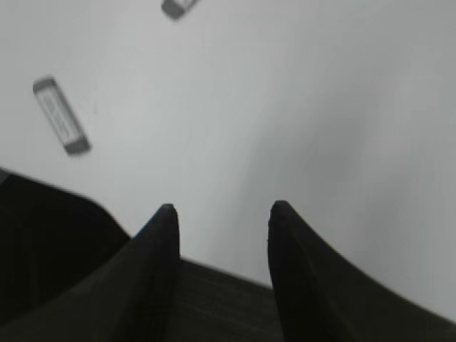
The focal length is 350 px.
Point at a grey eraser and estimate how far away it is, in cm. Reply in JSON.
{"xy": [62, 115], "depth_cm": 25.1}
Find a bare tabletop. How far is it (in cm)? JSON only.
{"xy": [299, 93], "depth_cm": 27.0}
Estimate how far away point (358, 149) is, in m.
0.280
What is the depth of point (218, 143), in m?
0.272
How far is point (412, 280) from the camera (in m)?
0.302
